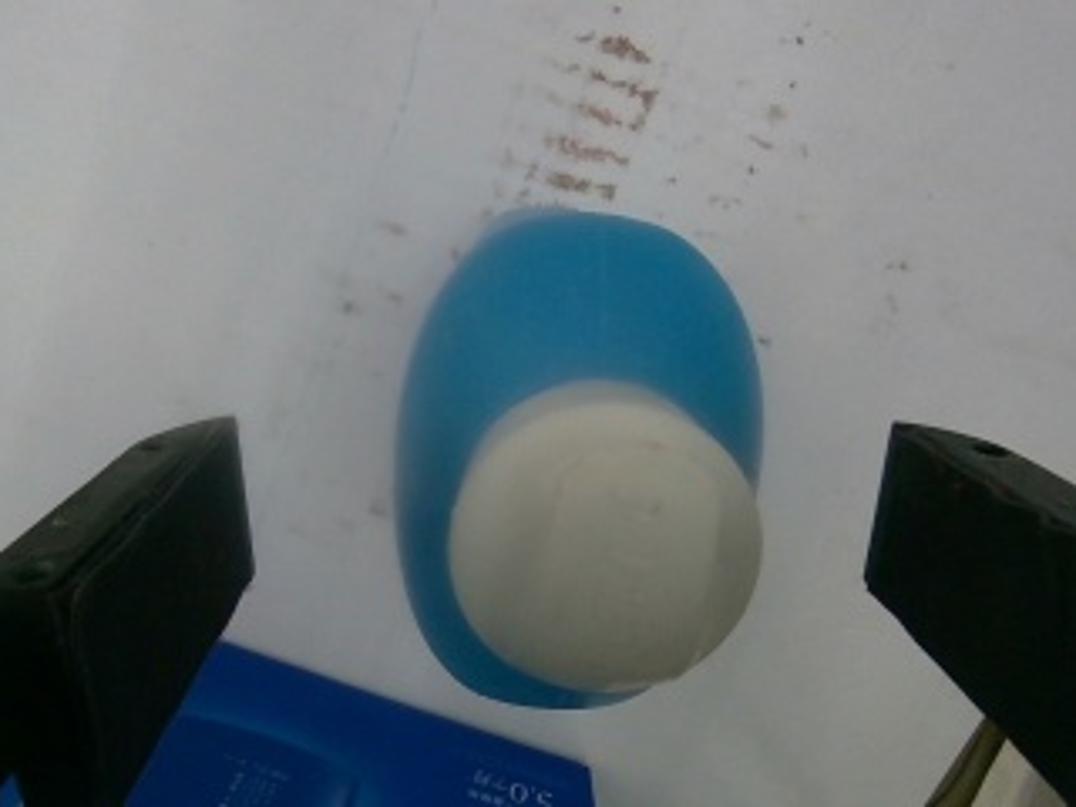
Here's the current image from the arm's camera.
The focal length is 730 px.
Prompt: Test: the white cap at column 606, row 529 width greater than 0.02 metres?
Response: Yes.

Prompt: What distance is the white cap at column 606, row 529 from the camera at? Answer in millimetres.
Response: 67 millimetres.

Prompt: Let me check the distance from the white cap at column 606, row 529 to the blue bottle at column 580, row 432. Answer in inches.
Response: It comes to 0.4 inches.

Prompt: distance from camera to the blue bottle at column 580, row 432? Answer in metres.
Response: It's roughly 0.072 metres from the lens.

